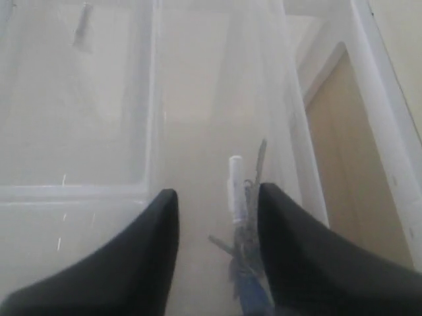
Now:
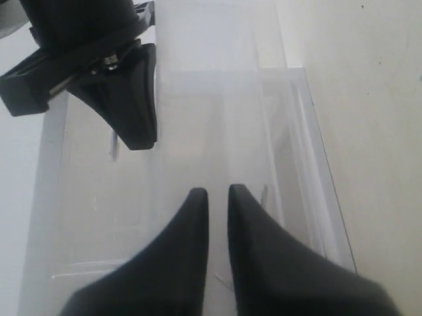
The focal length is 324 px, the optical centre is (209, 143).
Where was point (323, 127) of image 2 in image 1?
[393, 37]
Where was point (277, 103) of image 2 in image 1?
[316, 25]
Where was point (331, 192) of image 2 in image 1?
[409, 125]
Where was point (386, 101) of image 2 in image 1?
out of view
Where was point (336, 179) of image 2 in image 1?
[418, 103]
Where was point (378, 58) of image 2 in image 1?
out of view
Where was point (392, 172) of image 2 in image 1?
out of view
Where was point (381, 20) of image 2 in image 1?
out of view
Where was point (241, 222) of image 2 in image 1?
on the gripper
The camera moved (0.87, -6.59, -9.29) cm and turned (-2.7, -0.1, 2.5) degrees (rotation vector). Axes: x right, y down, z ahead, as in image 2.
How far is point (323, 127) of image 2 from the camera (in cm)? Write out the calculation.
Match in image 1: (393, 37)
Lens distortion: small
Corrected for the turn = (393, 37) rotated by (2.7, 0.1, -2.5) degrees = (392, 12)
Disparity in y = 12 - 127 = -115 px
Pixels from centre = 12 - 143 = -131 px
Depth = (focal length × move down - pixels from centre × move ahead) / disparity = (324 × (-6.59) - (-131) × (-9.29)) / (-115) = (-2135.16 - 1216.99) / (-115) = -3352.15 / (-115) = 29.1 cm
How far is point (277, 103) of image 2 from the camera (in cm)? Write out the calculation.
Match in image 1: (316, 25)
Lens distortion: small
Corrected for the turn = (316, 25) rotated by (2.7, 0.1, -2.5) degrees = (313, 3)
Disparity in y = 3 - 103 = -100 px
Pixels from centre = 3 - 143 = -140 px
Depth = (focal length × move down - pixels from centre × move ahead) / disparity = (324 × (-6.59) - (-140) × (-9.29)) / (-100) = (-2135.16 - 1300.6) / (-100) = -3435.76 / (-100) = 34.4 cm
